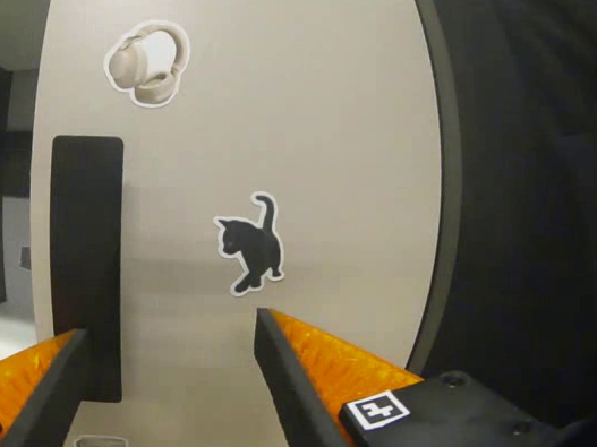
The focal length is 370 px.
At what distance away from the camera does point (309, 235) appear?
0.673ft

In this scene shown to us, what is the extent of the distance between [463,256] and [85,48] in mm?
290

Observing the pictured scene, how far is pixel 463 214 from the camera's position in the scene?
9.41 inches

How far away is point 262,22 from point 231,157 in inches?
3.80

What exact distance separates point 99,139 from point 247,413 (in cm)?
21.1

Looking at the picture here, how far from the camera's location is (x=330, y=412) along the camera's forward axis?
0.091 metres

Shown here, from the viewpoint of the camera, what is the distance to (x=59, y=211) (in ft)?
0.471

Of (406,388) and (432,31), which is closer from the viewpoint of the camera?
(406,388)

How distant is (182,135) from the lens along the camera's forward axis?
0.584 feet

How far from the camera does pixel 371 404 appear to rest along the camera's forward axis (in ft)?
0.289

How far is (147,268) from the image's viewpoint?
18.0 centimetres

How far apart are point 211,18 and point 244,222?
0.444ft

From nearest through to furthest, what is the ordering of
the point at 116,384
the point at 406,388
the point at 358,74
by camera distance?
1. the point at 406,388
2. the point at 116,384
3. the point at 358,74

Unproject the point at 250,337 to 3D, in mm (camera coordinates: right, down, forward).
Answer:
(-23, 76, 202)

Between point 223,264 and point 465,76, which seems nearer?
point 223,264

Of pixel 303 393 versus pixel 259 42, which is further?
pixel 259 42

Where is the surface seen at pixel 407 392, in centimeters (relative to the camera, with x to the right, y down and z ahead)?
(3.6, 5.4, 9.2)

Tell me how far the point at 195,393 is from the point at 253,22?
0.257 metres

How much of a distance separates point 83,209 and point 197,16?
14.2cm

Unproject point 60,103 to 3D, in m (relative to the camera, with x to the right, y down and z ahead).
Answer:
(-0.127, -0.074, 0.155)

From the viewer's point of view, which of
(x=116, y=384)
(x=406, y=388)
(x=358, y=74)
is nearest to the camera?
(x=406, y=388)

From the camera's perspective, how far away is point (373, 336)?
22.8cm

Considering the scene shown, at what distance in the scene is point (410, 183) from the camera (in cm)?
22.2
